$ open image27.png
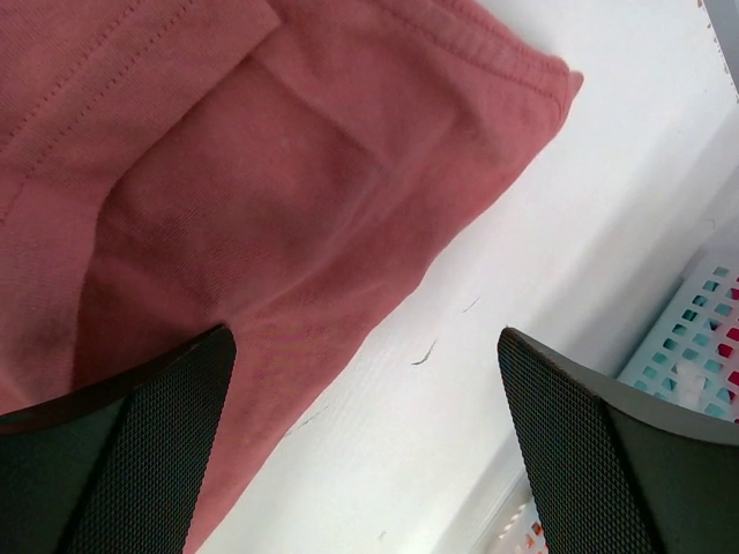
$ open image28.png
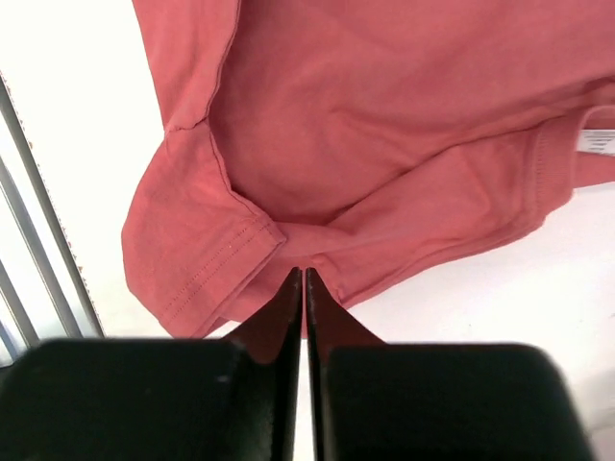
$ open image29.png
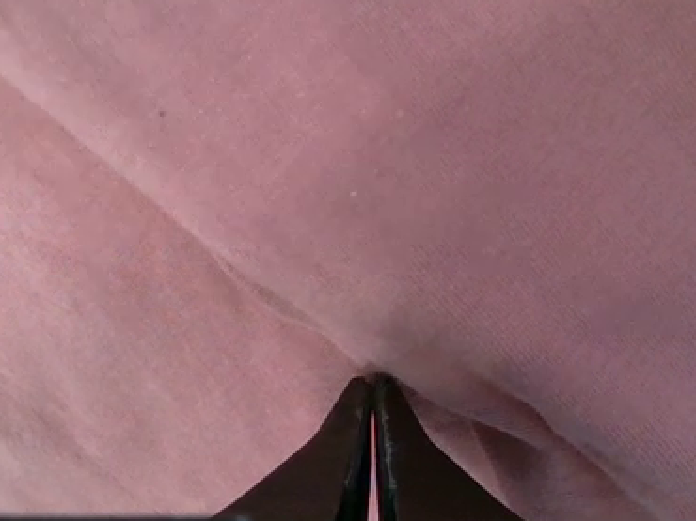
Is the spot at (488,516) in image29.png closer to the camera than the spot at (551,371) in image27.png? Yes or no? Yes.
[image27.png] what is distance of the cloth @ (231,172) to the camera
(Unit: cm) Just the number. 12.9
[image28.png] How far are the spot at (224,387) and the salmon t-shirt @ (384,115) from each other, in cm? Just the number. 22.0
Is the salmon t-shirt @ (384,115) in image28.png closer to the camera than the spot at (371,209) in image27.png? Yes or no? No.
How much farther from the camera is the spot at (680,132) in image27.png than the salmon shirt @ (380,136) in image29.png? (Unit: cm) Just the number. 10.4
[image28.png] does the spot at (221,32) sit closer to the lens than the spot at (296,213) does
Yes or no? Yes.
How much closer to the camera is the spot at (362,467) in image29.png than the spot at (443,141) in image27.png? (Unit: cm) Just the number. 4.8
